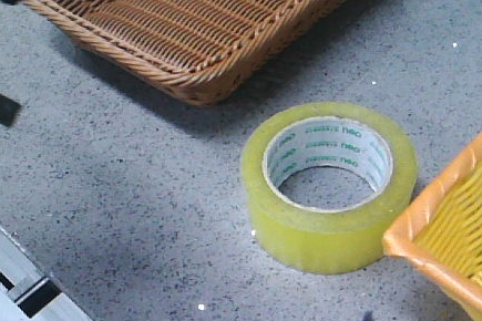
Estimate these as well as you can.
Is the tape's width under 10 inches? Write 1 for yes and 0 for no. 1
